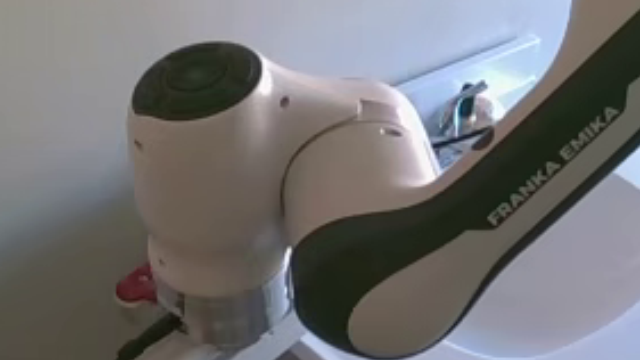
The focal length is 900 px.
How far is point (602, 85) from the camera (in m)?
0.427
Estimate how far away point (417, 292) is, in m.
0.462
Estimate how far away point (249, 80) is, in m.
0.477
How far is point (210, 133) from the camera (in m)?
0.471
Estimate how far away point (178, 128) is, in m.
0.467
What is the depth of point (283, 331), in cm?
66.2
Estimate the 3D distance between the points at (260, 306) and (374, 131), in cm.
13.7
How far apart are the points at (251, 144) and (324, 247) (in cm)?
7.1
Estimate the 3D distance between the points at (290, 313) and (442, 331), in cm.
19.4
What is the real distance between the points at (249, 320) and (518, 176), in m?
0.213
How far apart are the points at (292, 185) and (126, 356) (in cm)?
15.1
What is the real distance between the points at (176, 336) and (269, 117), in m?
0.173
